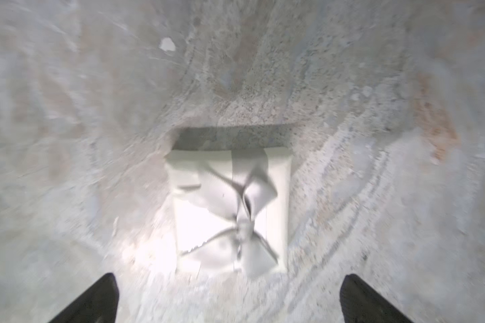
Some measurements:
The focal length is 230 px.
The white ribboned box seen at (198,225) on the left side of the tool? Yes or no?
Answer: Yes.
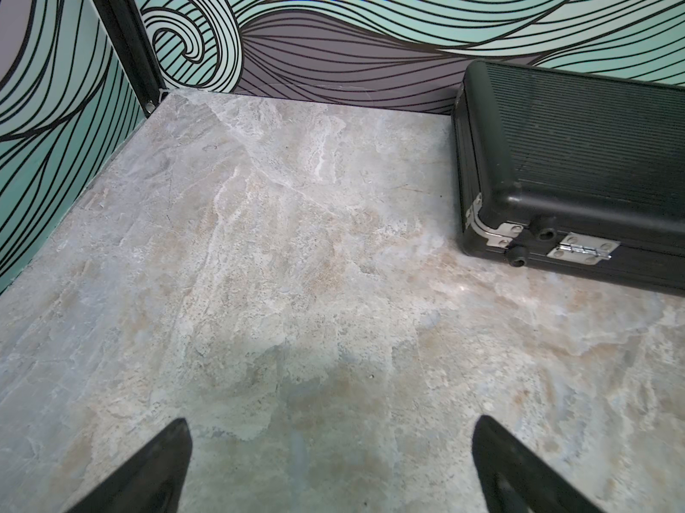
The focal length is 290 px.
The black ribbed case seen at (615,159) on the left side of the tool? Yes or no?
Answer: No.
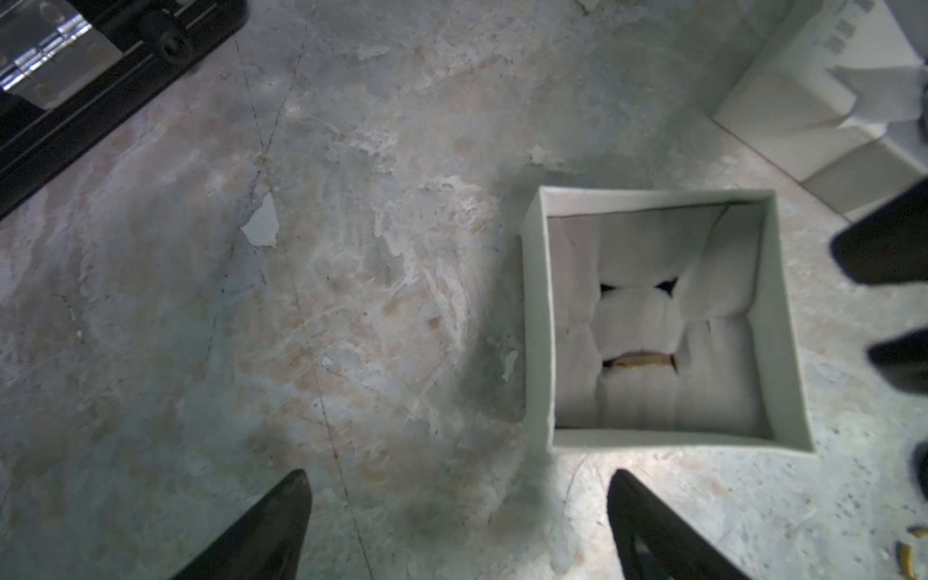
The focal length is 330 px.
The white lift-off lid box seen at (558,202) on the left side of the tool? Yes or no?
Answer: No.
